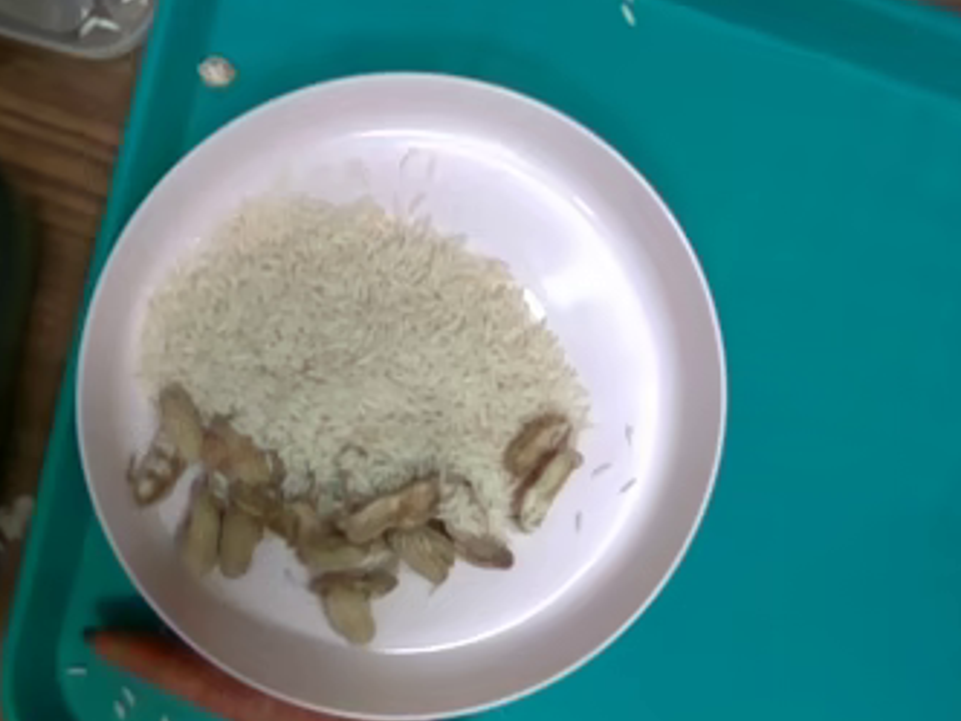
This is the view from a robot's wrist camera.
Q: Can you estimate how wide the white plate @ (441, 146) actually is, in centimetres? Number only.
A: 19.0
